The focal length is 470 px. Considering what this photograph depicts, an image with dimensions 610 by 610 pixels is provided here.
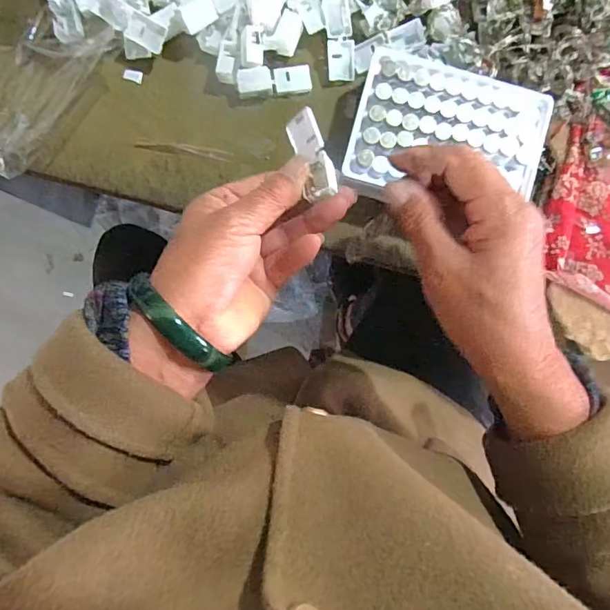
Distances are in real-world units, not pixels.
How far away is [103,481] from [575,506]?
235mm

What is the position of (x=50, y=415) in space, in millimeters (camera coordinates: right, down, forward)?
(-124, 53, 229)

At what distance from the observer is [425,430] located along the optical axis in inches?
16.06

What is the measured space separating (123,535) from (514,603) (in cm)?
14.7

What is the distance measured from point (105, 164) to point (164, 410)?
205 mm

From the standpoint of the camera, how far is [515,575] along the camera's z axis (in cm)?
17.2

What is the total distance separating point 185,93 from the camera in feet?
1.154

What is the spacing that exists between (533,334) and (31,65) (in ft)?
1.229

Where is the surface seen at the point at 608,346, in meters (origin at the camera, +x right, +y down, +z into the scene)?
(0.222, 0.030, 0.344)

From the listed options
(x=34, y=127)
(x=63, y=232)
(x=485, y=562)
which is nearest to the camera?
(x=485, y=562)

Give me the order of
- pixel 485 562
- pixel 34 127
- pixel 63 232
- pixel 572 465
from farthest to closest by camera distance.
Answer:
pixel 63 232 > pixel 34 127 > pixel 572 465 > pixel 485 562

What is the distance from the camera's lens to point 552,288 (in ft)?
1.115

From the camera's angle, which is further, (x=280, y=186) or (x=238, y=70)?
(x=238, y=70)

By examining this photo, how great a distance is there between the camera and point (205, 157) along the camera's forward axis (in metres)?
0.350

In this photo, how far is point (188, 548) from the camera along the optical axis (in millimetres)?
192

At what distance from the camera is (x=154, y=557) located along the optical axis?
187 mm

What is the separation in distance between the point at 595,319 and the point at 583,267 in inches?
1.50

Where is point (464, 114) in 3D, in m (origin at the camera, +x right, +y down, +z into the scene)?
(0.109, -0.130, 0.322)

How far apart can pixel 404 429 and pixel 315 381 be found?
8.2 cm

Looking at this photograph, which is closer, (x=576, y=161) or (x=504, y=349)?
(x=504, y=349)

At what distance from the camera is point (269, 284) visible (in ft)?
0.952

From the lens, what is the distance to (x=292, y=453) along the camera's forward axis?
21.8cm

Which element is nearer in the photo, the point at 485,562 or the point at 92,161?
the point at 485,562
